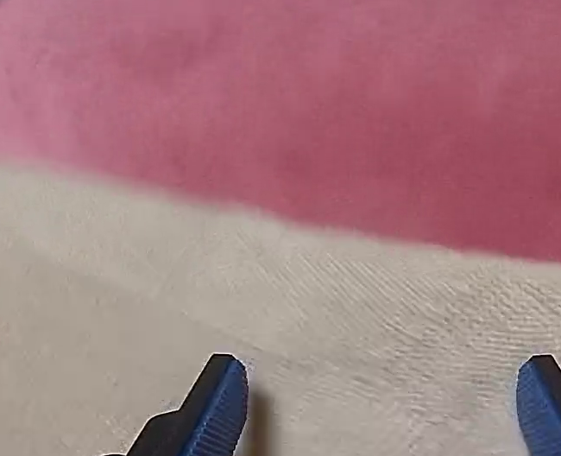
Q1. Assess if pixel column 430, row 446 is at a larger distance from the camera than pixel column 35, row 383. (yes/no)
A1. no

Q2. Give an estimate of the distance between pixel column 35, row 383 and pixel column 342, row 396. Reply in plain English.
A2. I'd say 99mm.

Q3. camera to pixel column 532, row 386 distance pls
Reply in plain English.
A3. About 99mm from the camera.

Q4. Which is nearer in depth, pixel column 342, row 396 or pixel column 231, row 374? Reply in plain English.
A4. Should be pixel column 231, row 374.

